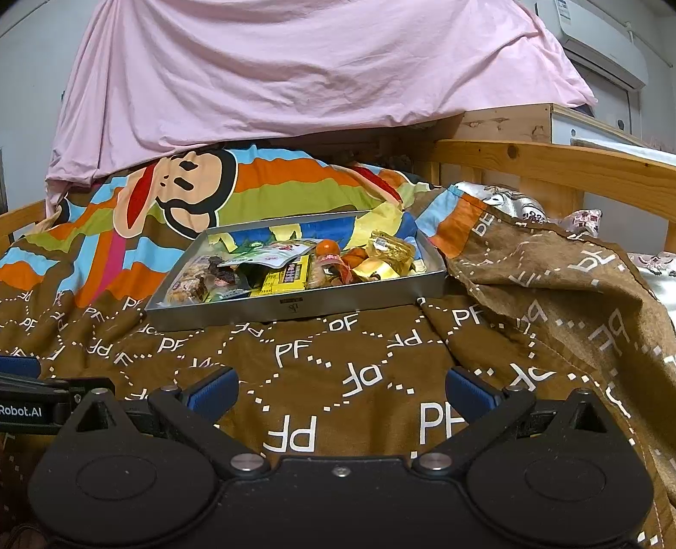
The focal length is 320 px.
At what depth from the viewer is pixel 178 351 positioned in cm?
30.1

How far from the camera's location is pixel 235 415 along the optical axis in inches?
7.63

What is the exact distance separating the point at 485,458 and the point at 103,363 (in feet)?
1.119

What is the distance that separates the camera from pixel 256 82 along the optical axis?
26.22 inches

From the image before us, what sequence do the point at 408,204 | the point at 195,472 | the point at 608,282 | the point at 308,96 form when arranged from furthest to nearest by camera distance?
1. the point at 308,96
2. the point at 408,204
3. the point at 608,282
4. the point at 195,472

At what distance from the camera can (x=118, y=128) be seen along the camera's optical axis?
0.720 m

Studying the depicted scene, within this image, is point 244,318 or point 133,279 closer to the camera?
point 244,318

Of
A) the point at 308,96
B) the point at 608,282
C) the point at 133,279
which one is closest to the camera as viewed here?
the point at 608,282

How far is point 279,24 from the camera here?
2.048 feet

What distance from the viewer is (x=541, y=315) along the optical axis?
20.1 cm

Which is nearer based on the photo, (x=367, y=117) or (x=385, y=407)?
(x=385, y=407)

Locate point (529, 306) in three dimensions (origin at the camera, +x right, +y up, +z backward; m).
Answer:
(0.151, -0.024, -0.220)

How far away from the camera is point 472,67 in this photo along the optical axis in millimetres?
558

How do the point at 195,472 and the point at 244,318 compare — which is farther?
the point at 244,318

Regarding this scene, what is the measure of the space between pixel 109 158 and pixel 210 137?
35.7 centimetres

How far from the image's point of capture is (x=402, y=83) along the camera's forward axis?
0.620 m

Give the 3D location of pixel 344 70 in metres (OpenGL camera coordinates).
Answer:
(0.012, 0.455, -0.607)

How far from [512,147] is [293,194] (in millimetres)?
403

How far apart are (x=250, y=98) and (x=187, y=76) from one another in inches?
9.66

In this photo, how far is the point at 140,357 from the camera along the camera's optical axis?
0.280m

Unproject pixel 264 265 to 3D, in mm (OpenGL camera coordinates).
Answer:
(-90, 11, -385)

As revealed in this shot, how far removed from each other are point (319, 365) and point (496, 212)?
281 mm

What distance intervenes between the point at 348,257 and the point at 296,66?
52.9 cm
